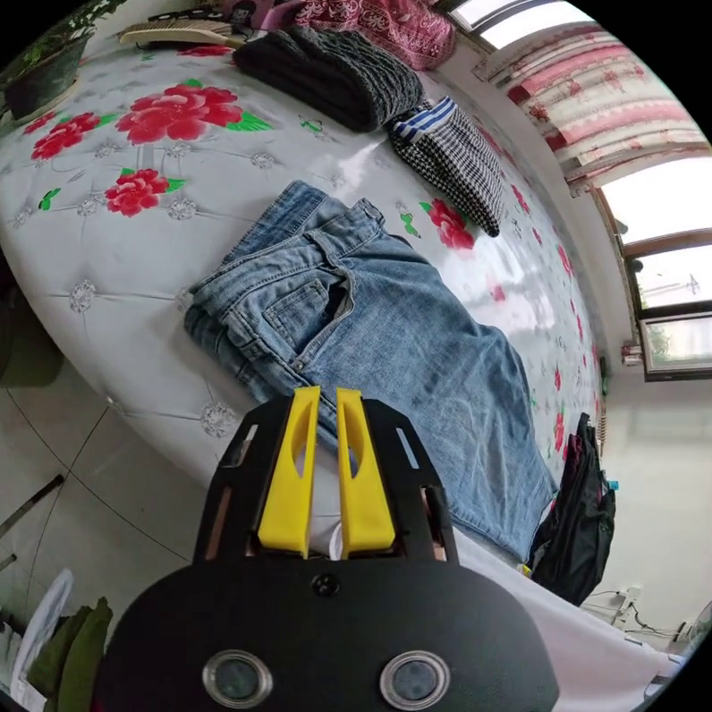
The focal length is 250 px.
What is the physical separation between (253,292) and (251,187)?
0.201 metres

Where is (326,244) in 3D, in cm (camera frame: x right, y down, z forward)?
(-3.2, -12.7, 27.3)

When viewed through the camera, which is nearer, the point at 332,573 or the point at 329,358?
the point at 332,573

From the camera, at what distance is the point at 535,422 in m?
0.643

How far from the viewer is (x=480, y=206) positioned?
51.1cm

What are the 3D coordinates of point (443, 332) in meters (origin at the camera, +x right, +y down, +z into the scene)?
(0.134, -0.039, 0.379)

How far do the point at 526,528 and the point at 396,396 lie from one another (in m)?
0.747

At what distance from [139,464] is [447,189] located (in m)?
1.423

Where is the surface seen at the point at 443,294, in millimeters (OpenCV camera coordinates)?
(129, -93, 362)

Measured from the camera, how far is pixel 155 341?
205 millimetres

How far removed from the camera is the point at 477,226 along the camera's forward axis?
60.7cm

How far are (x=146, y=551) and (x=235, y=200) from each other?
1383 millimetres

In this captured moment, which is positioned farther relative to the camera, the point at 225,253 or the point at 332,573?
the point at 225,253

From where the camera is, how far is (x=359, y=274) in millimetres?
287

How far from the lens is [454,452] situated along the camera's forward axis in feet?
1.222

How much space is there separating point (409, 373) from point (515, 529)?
2.068ft

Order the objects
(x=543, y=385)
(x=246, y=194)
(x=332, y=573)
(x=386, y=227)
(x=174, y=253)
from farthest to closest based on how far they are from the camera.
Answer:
(x=543, y=385) > (x=386, y=227) > (x=246, y=194) > (x=174, y=253) > (x=332, y=573)

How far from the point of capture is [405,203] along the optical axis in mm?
454

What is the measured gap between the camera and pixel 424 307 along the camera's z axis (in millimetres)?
352

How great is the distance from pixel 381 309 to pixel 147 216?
1.041ft

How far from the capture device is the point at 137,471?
2.367ft

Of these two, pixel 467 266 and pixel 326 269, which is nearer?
pixel 326 269

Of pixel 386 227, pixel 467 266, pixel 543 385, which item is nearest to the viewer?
pixel 386 227
